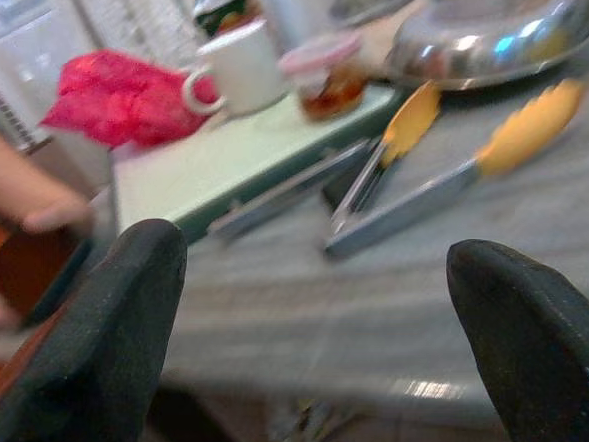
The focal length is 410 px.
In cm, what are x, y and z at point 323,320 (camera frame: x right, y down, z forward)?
(1.5, 5.2, 21.1)

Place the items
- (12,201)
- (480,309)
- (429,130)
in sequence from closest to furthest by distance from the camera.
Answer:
1. (480,309)
2. (429,130)
3. (12,201)

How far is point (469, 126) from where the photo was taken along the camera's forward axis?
1.009ft

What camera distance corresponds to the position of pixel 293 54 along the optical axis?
1.217 ft

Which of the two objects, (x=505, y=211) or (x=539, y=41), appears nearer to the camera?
(x=505, y=211)

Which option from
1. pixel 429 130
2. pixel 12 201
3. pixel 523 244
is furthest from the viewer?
pixel 12 201

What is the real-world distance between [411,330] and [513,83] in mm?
260

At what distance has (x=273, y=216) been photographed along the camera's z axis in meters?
0.31

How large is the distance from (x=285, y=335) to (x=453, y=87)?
246mm

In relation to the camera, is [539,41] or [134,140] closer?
[539,41]

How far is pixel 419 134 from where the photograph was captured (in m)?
0.31

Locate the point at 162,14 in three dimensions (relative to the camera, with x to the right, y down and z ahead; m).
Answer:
(-0.248, -0.388, 0.761)

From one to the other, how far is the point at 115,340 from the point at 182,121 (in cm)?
45.5

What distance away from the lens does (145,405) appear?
7.5cm

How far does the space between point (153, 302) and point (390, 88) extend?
34.9 cm

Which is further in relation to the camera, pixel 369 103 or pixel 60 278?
pixel 369 103

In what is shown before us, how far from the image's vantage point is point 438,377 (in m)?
0.17

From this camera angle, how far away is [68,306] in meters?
0.07

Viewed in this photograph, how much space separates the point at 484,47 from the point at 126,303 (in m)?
0.34

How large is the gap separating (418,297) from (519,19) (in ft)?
0.82

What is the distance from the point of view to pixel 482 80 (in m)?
0.32

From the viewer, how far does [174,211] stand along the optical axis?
1.087ft

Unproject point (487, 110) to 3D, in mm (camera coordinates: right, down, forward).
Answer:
(152, -87, 318)
